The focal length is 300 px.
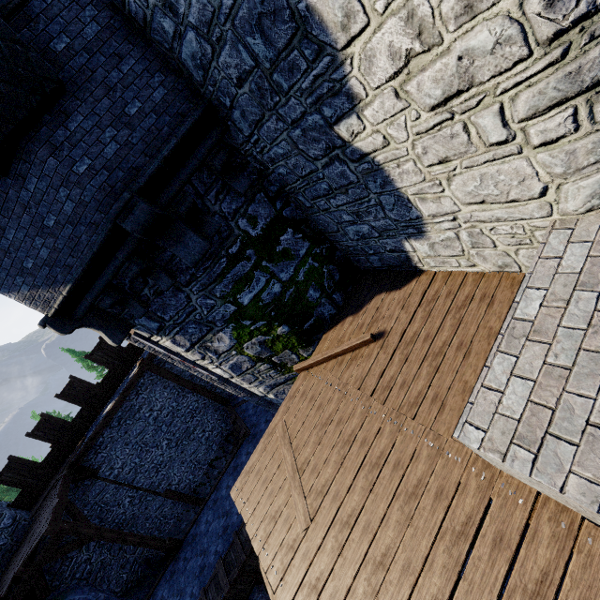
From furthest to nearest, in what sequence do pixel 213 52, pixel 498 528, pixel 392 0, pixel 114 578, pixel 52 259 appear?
pixel 114 578, pixel 52 259, pixel 213 52, pixel 498 528, pixel 392 0

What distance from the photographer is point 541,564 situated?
262 centimetres

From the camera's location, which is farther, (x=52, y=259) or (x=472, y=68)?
(x=52, y=259)

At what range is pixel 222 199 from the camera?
5457mm

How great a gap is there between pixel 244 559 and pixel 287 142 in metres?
12.2

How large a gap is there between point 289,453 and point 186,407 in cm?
1172

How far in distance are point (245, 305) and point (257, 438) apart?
8976mm

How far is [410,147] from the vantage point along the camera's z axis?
11.3ft

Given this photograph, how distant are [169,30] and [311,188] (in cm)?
282

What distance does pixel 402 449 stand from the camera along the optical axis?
405cm

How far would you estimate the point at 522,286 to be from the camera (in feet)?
10.2

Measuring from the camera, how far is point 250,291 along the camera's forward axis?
602 cm

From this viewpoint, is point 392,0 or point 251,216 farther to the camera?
point 251,216

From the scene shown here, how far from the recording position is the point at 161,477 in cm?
1514

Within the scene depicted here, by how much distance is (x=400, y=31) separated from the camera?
8.17 feet

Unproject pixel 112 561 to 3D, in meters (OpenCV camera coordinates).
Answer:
(-8.06, 11.20, 12.87)

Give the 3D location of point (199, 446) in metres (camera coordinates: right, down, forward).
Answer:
(-5.35, 7.79, 15.93)

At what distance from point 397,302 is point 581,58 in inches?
156

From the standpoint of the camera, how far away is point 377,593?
3.36m

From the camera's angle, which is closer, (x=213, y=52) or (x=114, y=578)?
(x=213, y=52)

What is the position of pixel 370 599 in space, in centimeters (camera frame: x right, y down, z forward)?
(80, 337, 337)

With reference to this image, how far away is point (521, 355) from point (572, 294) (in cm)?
71

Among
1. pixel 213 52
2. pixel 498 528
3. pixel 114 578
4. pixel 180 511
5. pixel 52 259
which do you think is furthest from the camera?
pixel 180 511
